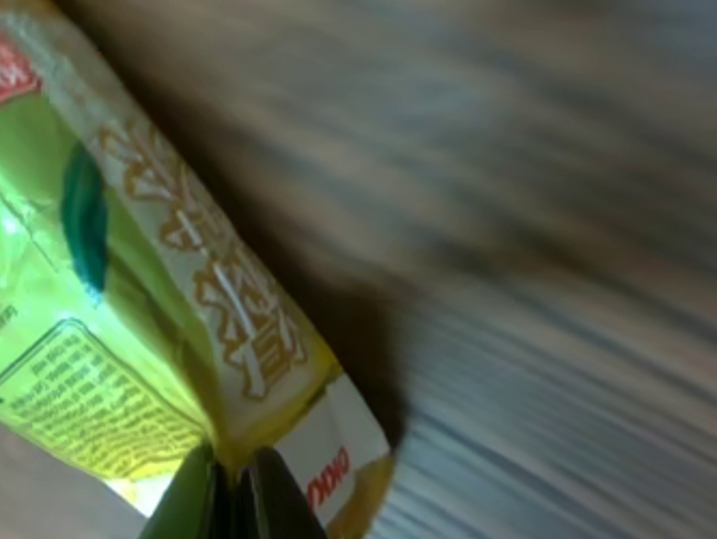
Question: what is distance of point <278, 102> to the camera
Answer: Around 12.2 cm

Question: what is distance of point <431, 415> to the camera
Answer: Around 13.3 cm

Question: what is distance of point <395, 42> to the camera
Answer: Around 11.5 cm

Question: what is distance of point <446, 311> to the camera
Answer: Around 12.6 cm

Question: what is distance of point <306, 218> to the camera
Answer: Around 12.7 cm

